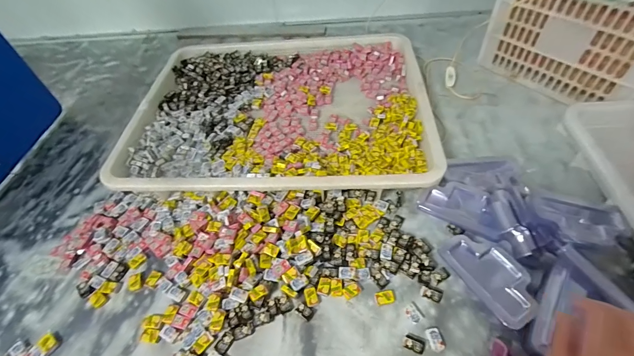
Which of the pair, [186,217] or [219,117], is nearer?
[186,217]

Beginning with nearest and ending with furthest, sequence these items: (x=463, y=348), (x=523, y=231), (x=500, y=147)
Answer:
(x=463, y=348)
(x=523, y=231)
(x=500, y=147)

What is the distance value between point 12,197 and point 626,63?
1264 mm

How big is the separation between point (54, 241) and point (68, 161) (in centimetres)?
20.9

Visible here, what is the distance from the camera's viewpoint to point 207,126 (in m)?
0.655

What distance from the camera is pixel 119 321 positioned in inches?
18.58

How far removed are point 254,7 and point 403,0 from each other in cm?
114.1

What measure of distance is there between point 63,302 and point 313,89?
63.0cm

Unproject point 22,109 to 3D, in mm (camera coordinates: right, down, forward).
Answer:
(-690, -160, 710)

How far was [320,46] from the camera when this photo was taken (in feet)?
2.722

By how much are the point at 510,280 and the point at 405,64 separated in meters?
0.526

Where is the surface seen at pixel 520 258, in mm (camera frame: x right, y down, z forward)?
(300, 120, 447)

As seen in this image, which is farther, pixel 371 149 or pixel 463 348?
pixel 371 149

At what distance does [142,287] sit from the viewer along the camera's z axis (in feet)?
1.634

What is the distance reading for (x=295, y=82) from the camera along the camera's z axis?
754mm

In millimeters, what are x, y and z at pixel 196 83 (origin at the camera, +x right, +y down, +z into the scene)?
(-312, -244, 782)

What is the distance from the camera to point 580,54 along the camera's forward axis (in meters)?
0.620

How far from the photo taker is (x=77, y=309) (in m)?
0.488

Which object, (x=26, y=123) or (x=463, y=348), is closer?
(x=463, y=348)

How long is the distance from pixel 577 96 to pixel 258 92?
72.7 cm

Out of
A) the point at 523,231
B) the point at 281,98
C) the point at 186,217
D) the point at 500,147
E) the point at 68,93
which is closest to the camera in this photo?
the point at 523,231

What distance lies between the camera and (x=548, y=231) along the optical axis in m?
0.471

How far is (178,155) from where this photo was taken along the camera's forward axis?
0.634m
